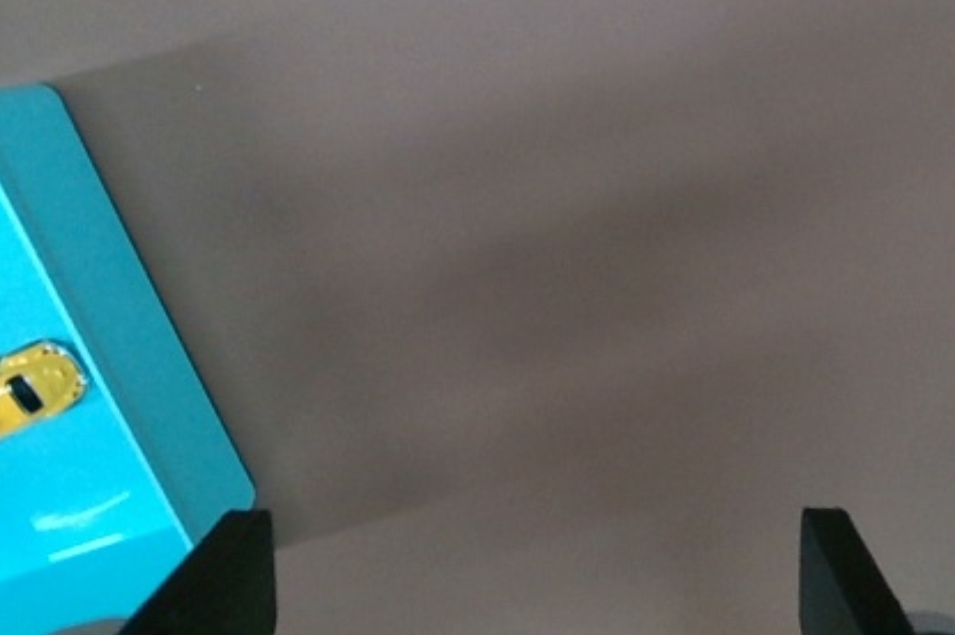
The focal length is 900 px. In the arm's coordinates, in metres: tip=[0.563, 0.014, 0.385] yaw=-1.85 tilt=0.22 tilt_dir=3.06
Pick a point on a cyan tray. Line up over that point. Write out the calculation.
Cyan tray: at (141, 327)
Where the gripper would land: (548, 98)
Error right in the image: about -0.245 m
Error up in the image: about -0.121 m
Image right, in the arm's axes = (cos(yaw), sin(yaw)) = (cos(-1.85), sin(-1.85)) = (-0.276, -0.961)
Image up, in the arm's axes = (-sin(yaw), cos(yaw)) = (0.961, -0.276)
Move = error right * image right + error up * image up = -0.245 * (-0.276, -0.961) + (-0.121) * (0.961, -0.276) = (-0.049, 0.269) m
Goal = tip + move = (0.563, 0.014) + (-0.049, 0.269) = (0.514, 0.283) m
Distance to move = sqrt((-0.049)^2 + 0.269^2) = 0.273 m
Lined up before moving (within 0.02 m)? 0.273 >= 0.02, so no
